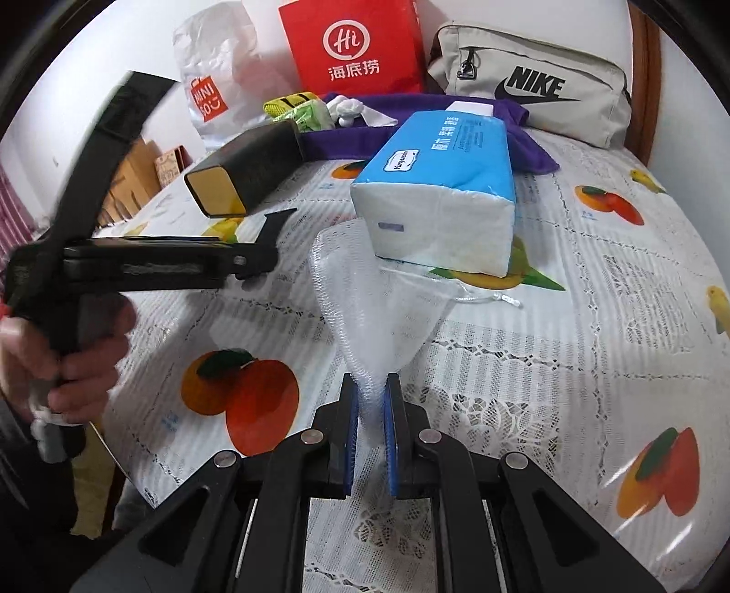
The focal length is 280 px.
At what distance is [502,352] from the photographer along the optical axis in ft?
0.412

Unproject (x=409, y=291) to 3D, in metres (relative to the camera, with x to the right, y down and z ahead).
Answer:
(0.022, -0.010, 0.157)

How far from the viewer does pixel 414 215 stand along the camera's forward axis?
14.2 centimetres

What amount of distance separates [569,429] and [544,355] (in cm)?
4.0

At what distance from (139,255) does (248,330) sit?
0.280 feet

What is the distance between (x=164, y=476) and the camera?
0.349 feet

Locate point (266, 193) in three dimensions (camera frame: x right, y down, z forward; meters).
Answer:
(-0.110, -0.123, 0.264)

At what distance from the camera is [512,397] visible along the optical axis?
112mm

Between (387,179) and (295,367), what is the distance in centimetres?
10.8

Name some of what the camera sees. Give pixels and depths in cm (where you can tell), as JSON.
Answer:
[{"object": "table", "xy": [593, 319], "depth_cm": 12.4}, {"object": "blue tissue pack", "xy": [438, 191], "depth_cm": 12.5}, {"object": "white mesh bag", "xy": [365, 300]}]

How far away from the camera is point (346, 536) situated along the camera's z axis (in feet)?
0.283

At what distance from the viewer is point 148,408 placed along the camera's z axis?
0.442 feet

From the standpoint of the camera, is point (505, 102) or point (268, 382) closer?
point (268, 382)

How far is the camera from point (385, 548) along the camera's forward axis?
0.081 meters

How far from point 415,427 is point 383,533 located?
0.171 feet

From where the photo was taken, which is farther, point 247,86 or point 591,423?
point 247,86

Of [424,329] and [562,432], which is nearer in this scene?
[562,432]

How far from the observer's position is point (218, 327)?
0.543 feet
